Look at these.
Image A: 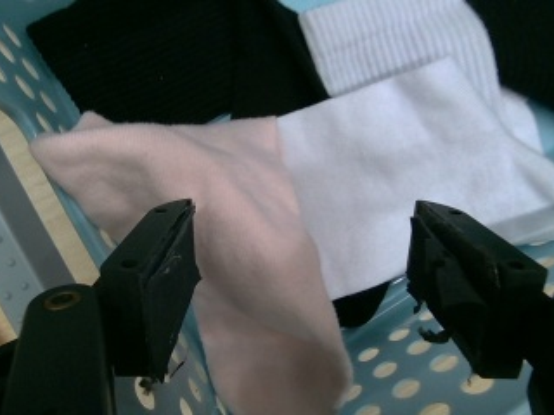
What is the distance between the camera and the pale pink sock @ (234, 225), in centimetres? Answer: 10.3 cm.
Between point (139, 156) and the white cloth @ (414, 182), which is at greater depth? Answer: The white cloth @ (414, 182).
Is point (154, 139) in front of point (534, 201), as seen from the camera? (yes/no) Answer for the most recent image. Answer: Yes.
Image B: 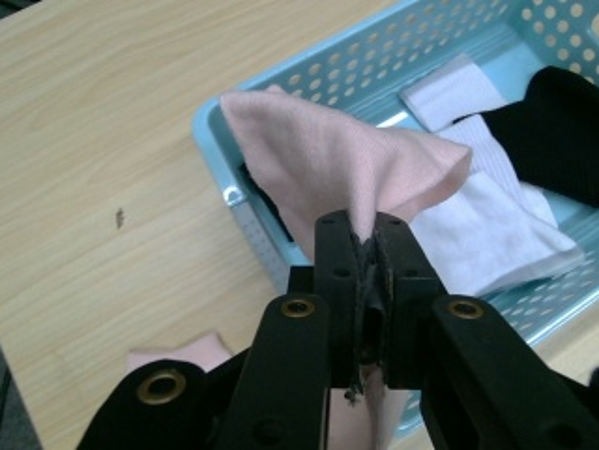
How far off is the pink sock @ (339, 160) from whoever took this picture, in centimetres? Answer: 12.3 cm.
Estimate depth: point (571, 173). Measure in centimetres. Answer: 27.7 cm.
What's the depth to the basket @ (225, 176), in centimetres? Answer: 22.9 cm.
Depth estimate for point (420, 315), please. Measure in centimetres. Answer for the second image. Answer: 7.8 cm.
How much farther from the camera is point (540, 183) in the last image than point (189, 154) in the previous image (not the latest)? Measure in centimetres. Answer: 17.6 cm.
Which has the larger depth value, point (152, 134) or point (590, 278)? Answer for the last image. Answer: Point (152, 134).
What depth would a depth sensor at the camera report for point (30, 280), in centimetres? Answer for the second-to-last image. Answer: 8.2 cm.
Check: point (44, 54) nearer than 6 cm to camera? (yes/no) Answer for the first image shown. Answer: No.
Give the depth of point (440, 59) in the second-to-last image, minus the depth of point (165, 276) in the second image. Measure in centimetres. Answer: -15.4 cm.
